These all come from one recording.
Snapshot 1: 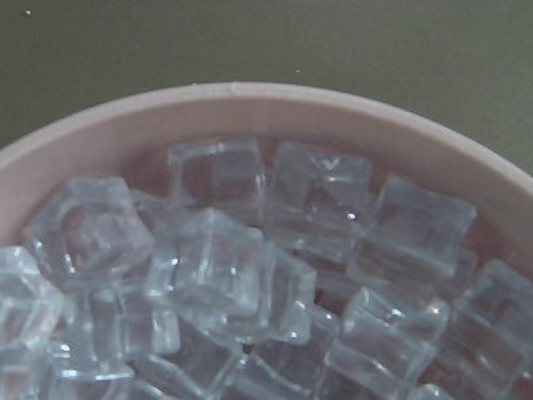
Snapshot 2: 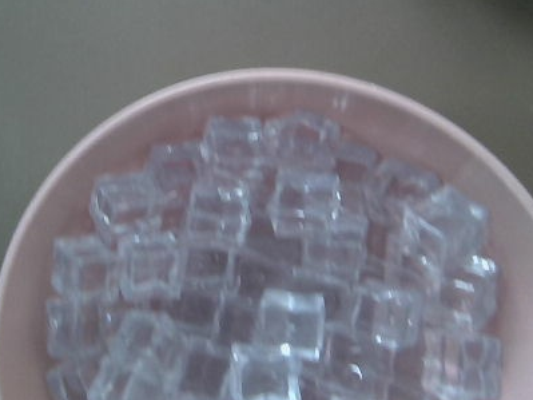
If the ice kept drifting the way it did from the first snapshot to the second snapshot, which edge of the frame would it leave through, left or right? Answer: right
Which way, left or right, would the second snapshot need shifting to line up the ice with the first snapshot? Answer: left
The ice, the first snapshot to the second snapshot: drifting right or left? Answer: right
